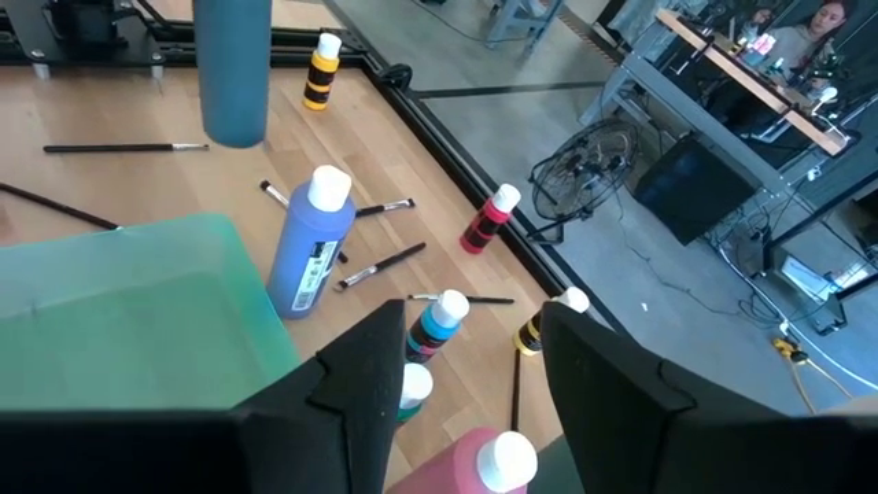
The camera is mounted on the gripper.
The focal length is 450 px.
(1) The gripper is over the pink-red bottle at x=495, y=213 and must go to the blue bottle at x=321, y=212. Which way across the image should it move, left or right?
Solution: left
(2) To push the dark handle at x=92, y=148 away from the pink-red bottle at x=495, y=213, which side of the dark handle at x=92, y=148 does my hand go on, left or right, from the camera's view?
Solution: right
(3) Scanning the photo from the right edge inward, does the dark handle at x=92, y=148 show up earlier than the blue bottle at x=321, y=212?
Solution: no
